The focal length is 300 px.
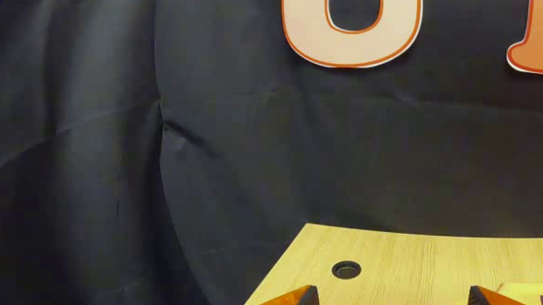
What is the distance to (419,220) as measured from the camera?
1.855 feet

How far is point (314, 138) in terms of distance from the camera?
633 mm

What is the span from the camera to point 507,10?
0.310m

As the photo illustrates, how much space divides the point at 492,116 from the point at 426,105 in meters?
0.123

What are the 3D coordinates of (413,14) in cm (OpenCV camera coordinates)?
(21.6, -27.6, 41.3)

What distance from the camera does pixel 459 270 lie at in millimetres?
420

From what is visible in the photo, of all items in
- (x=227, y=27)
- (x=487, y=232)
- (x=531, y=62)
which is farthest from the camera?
(x=227, y=27)

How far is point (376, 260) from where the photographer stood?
0.519 m

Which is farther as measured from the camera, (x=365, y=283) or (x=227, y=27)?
(x=227, y=27)

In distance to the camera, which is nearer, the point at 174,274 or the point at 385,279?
the point at 385,279

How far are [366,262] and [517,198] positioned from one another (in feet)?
1.127

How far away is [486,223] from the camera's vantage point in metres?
0.480

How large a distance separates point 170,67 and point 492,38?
65.1cm

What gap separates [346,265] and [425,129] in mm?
336

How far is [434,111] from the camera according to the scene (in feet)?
1.522

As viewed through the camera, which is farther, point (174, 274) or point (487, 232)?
point (174, 274)

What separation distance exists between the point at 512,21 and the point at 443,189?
15.45 inches

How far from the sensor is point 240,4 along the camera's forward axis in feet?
1.956

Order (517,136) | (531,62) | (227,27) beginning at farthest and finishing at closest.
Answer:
1. (227,27)
2. (517,136)
3. (531,62)

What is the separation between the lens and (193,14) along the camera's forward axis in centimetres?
60.6

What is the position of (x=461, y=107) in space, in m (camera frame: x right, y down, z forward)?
(0.321, -0.096, 0.431)

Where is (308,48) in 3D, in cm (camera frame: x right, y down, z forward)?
(5.9, -23.5, 56.2)

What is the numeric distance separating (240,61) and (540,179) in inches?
27.11
